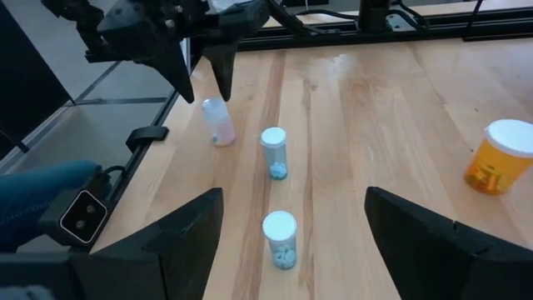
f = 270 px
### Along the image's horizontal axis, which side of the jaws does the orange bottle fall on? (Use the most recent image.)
right

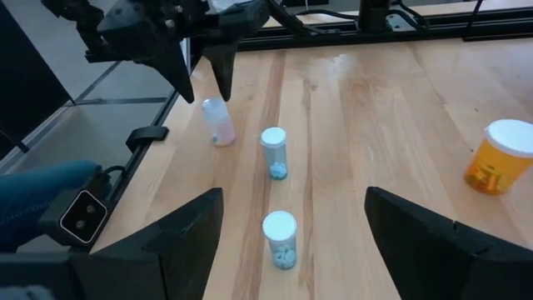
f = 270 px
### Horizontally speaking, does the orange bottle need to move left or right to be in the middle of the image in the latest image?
left

